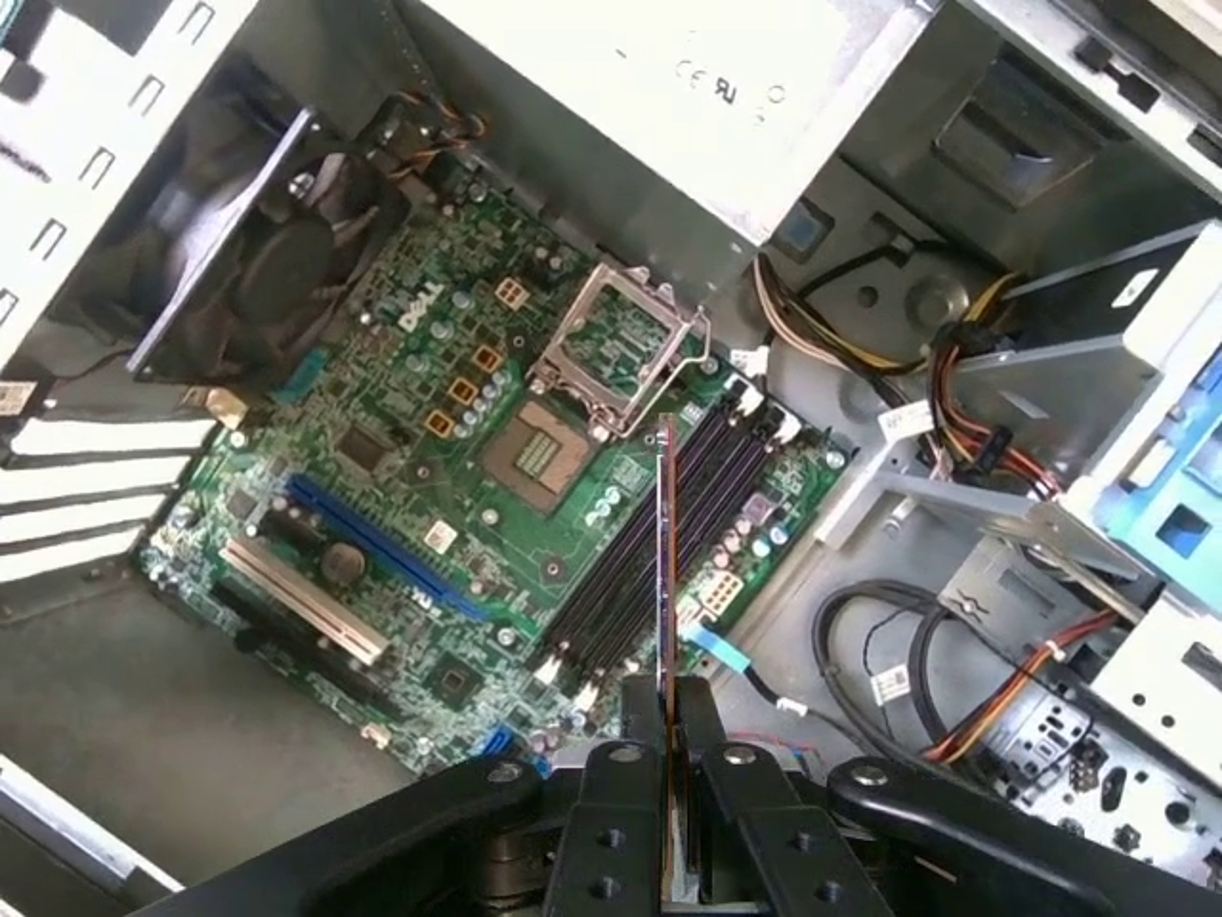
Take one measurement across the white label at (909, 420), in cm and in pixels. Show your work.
True size ≈ 2.0 cm
Opposite edges: (883, 430), (930, 414)
Apparent size = √((930 - 883)² + (430 - 414)²) = 50 px
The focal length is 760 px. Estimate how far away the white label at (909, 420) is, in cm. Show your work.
Depth = focal length · true size / apparent size = 760 · 2.0 / 50 = 30.4 cm
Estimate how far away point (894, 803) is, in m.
0.099
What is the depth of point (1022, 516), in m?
0.213
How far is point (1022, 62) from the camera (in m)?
0.194
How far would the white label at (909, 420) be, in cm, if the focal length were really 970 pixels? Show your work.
Depth = focal length · true size / apparent size = 970 · 2.0 / 50 = 38.8 cm
